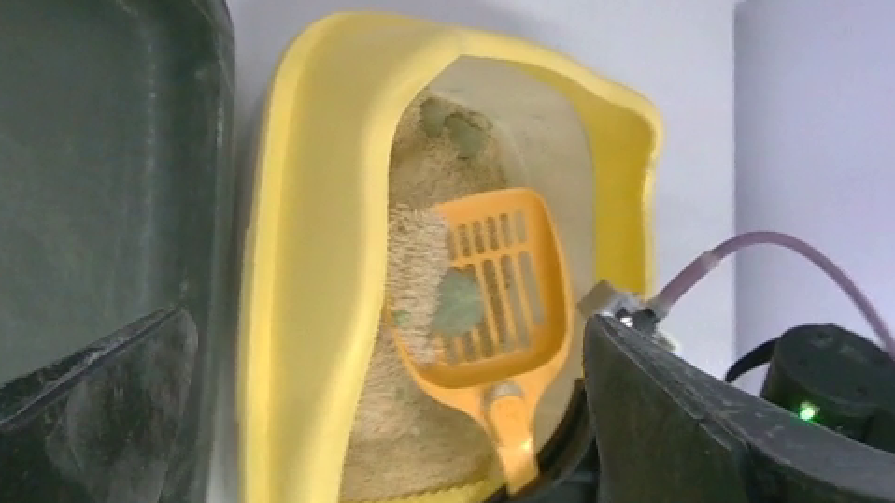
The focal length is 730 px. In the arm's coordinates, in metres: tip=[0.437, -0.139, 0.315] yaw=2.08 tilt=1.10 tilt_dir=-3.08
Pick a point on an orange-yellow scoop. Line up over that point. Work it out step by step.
Orange-yellow scoop: pixel (494, 371)
Going straight down, the gripper lands at: (53, 301)
Error right in the image ≈ 0.203 m
Error up in the image ≈ -0.040 m
Image right, in the arm's axes = (cos(yaw), sin(yaw)) = (cos(2.08), sin(2.08)) = (-0.487, 0.873)
Image up, in the arm's axes = (-sin(yaw), cos(yaw)) = (-0.873, -0.487)
Move = error right × image right + error up × image up = 0.203 × (-0.487, 0.873) + (-0.040) × (-0.873, -0.487) = (-0.064, 0.197) m
Goal = tip + move = (0.437, -0.139) + (-0.064, 0.197) = (0.373, 0.058) m
Distance to move = √((-0.064)² + 0.197²) = 0.207 m
Lined up before moving (within 0.02 m)? 0.207 ≥ 0.02, so no
